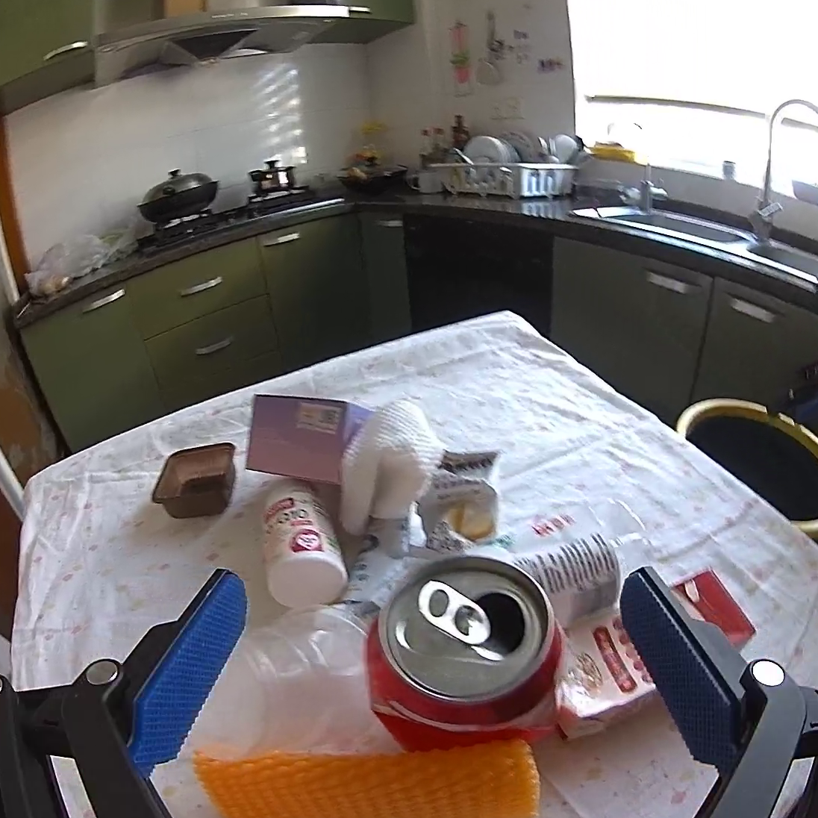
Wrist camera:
From the flat purple carton near (x=301, y=435), the spot where the white cylindrical bottle near (x=303, y=544) is lies, in the camera's frame, 1.4 centimeters to the right, 6.3 centimeters down and 4.8 centimeters back.
the white cylindrical bottle is the destination; in depth from the camera, the small brown square tub near (x=195, y=478) goes closer
